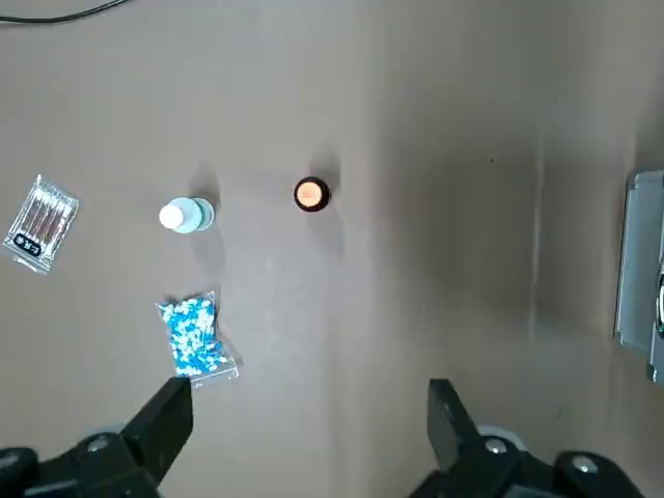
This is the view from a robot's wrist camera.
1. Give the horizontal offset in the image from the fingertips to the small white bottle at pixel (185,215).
left by 0.182 metres
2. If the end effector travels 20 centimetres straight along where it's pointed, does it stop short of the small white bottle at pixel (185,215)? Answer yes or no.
yes
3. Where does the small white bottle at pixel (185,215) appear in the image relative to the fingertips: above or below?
above
